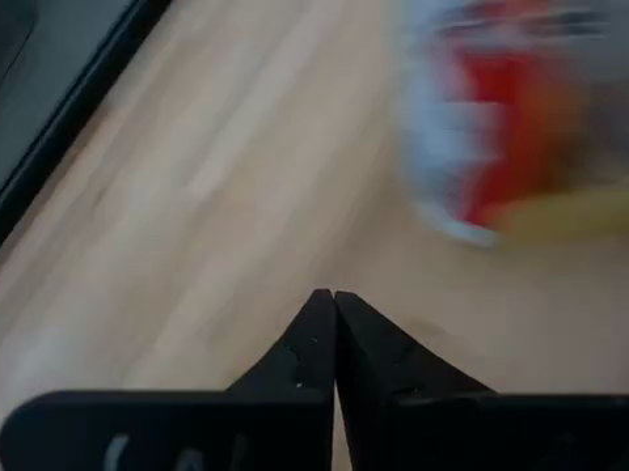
Question: Let me know the depth of the surface at column 370, row 368.
Answer: 69 millimeters.

Question: Let me know the depth of the surface at column 110, row 138.
Answer: 337 millimeters.

Question: Let me know the depth of the surface at column 13, row 168.
Answer: 340 millimeters.

Question: Let me know the depth of the surface at column 328, row 271.
Answer: 237 millimeters.

Question: Let me know the depth of the surface at column 364, row 219.
Answer: 241 millimeters.

